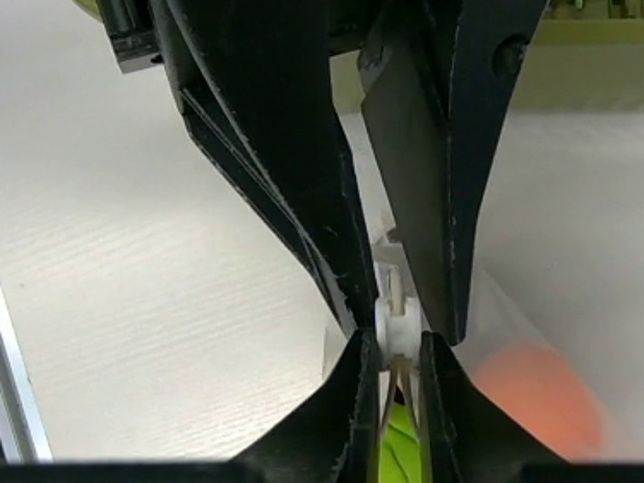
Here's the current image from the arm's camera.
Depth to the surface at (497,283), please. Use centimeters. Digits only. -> 40.0
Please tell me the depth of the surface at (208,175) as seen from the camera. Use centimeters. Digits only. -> 42.3
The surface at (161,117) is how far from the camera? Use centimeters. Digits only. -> 43.0
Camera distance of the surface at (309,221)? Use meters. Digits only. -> 0.130
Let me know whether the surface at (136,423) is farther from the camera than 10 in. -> yes
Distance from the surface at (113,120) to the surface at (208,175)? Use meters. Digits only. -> 0.068
